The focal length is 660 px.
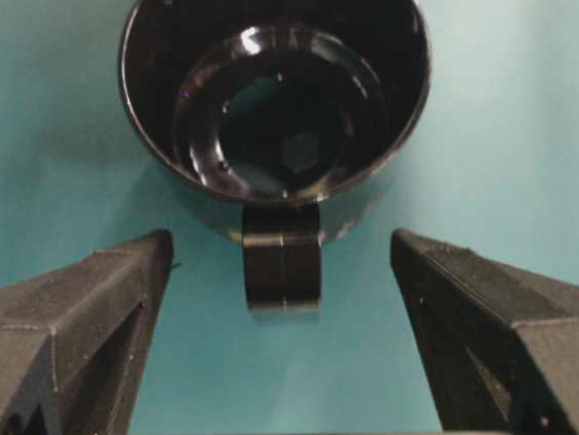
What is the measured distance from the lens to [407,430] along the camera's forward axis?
0.185 metres

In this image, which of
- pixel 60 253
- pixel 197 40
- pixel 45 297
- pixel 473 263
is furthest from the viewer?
pixel 60 253

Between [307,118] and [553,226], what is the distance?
8.3 centimetres

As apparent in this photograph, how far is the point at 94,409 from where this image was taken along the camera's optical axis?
125 millimetres

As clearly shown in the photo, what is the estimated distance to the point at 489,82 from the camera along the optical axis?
214 mm

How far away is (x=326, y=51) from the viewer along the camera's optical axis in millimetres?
190

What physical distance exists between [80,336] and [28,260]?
110 millimetres

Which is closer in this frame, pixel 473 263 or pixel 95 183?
pixel 473 263

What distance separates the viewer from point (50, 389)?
0.303ft

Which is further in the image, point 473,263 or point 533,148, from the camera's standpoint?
point 533,148

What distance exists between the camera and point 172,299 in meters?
0.197

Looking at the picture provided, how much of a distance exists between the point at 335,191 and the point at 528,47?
121 millimetres

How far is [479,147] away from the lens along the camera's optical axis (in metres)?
0.208

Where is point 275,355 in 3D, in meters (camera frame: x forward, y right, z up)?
(0.192, -0.004, -0.040)

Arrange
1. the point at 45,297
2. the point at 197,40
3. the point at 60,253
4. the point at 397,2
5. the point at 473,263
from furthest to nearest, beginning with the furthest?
1. the point at 60,253
2. the point at 197,40
3. the point at 397,2
4. the point at 473,263
5. the point at 45,297

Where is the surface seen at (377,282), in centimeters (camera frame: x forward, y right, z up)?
(19.7, 2.6, -2.0)

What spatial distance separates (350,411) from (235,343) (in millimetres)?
39

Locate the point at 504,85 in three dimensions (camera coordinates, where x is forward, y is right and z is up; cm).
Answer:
(21.4, 7.0, 4.3)

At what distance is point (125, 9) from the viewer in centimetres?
22.5

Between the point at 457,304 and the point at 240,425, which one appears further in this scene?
the point at 240,425

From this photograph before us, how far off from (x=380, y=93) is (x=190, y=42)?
5.4 cm

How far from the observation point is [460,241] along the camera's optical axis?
20.0 centimetres
